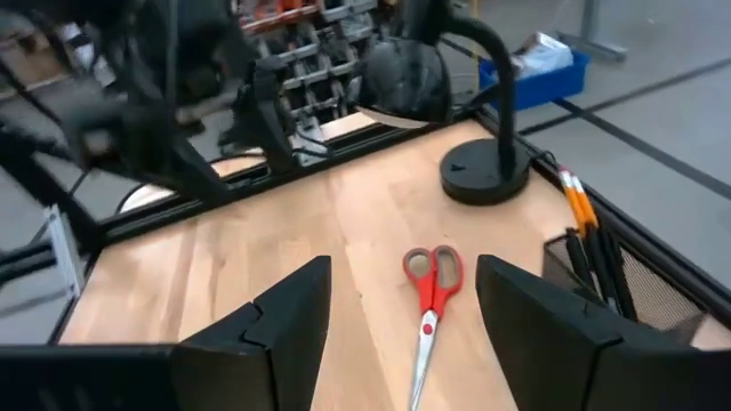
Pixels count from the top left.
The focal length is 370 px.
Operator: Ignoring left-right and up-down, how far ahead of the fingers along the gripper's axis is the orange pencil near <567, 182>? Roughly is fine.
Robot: 0.21 meters.
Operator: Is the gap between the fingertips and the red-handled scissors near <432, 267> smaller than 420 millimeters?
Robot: Yes.
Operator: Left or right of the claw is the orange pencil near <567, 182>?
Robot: Right.
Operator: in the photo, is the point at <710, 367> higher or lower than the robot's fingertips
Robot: Lower.
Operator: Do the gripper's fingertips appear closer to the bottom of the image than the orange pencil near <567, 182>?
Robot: Yes.
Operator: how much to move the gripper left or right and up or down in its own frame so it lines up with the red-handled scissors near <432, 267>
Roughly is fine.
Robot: Right by 0.07 meters and down by 0.16 meters.
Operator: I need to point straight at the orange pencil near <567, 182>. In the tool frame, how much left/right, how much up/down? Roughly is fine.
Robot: Right by 0.16 meters and down by 0.03 meters.
